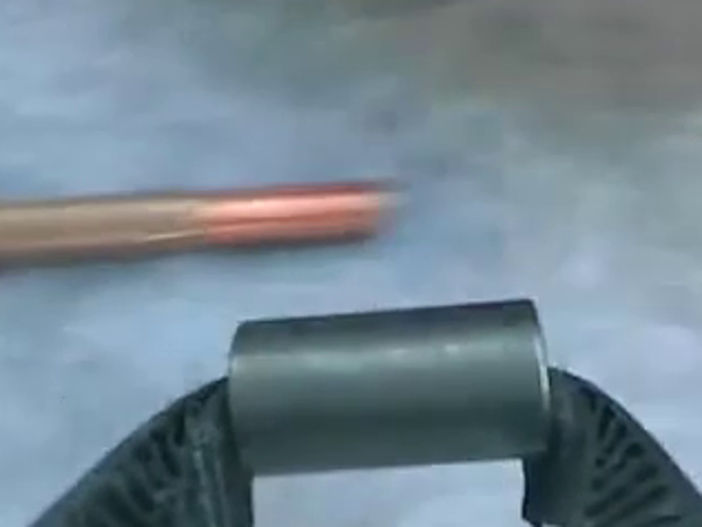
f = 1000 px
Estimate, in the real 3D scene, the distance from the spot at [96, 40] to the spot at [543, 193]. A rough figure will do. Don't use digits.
eighty millimetres
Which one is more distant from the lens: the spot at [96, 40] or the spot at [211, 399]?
the spot at [96, 40]
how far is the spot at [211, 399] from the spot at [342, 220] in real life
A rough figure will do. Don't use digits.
forty-nine millimetres
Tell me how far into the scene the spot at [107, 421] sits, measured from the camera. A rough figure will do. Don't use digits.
one hundred seventy millimetres
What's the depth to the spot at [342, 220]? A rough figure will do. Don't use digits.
one hundred sixty millimetres
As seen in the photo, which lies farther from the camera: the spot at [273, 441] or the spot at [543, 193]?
the spot at [543, 193]
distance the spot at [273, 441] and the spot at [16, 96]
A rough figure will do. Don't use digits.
ninety millimetres
